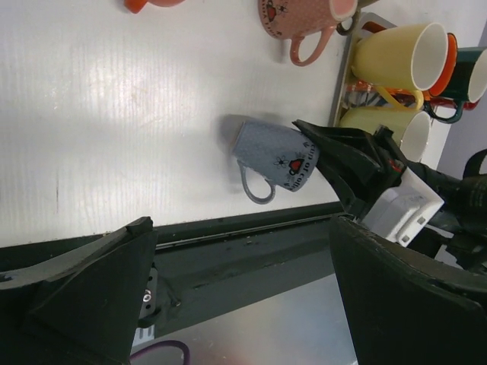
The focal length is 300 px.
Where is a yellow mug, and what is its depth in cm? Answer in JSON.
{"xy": [401, 57], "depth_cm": 37.2}
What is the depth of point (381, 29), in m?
0.445
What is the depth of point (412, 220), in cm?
22.2
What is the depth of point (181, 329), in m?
0.414
